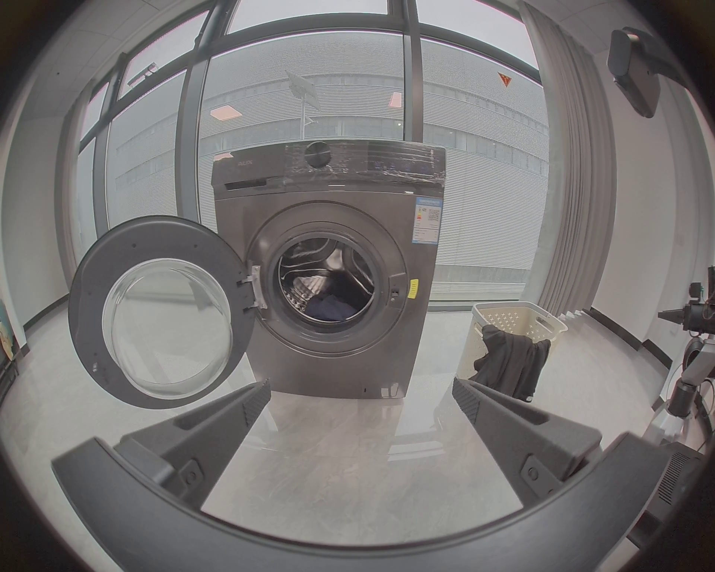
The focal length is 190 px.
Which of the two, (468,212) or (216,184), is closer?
(216,184)

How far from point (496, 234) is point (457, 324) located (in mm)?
728

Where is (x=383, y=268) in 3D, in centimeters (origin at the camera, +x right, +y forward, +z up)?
(6.6, 49.2, 4.4)

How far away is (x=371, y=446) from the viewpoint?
1.676 ft

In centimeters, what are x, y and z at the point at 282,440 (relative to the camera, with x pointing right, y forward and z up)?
(-24.6, 50.9, -51.4)

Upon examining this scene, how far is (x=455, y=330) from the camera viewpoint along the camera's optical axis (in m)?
1.135

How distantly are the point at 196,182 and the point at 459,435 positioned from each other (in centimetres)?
200.8

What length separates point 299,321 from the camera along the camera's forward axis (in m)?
0.593

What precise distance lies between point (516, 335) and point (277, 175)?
783 millimetres

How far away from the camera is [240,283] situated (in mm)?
445

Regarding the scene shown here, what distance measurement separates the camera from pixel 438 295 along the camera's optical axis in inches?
55.05

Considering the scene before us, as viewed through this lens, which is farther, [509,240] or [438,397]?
[509,240]

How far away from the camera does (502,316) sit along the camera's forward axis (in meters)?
0.730

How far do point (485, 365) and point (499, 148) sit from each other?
138.0 cm

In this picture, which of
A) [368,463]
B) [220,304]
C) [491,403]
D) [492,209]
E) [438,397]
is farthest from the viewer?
[492,209]

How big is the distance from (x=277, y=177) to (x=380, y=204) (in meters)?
0.245

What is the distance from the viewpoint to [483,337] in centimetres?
53.4

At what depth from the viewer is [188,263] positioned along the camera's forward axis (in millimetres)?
328

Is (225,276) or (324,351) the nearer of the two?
(225,276)

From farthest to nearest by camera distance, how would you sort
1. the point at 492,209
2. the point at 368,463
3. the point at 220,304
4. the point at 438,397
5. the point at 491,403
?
the point at 492,209
the point at 438,397
the point at 368,463
the point at 220,304
the point at 491,403

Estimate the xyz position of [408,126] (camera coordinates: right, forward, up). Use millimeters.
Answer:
(289, 879, 901)

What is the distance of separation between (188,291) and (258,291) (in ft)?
0.658

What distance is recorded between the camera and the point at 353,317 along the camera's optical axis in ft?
2.043
